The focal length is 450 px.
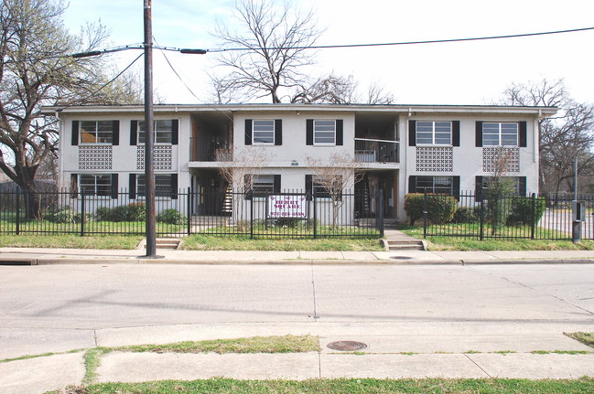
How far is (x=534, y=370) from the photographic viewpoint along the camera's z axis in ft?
14.4

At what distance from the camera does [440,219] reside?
20.3 metres

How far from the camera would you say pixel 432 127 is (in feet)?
76.7

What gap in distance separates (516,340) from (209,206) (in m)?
22.4

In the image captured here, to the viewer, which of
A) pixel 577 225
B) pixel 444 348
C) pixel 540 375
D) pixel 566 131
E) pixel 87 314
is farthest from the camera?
pixel 566 131

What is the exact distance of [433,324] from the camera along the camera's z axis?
6777mm

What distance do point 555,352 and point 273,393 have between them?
331 centimetres

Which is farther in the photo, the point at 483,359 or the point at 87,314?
the point at 87,314

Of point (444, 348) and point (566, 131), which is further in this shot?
point (566, 131)

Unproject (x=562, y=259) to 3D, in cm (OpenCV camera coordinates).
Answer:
(797, 187, 1356)

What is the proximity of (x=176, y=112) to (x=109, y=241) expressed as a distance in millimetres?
9883

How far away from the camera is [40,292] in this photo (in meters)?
8.89

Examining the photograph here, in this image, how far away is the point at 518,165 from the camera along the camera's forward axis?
23.1m

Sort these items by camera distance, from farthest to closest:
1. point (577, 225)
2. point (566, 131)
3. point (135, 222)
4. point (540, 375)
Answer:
point (566, 131) > point (135, 222) > point (577, 225) > point (540, 375)

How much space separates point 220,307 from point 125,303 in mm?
1741

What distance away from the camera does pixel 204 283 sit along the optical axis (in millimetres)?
9977

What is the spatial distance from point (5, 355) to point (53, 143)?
2751 cm

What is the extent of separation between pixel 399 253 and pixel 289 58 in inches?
1191

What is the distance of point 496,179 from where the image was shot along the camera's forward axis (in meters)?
20.1

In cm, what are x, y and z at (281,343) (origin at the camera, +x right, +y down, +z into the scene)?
(-19, 175, 541)

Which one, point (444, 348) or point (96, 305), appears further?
point (96, 305)

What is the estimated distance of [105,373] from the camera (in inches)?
173

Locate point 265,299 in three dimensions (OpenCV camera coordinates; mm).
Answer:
(-583, 1922, 8469)
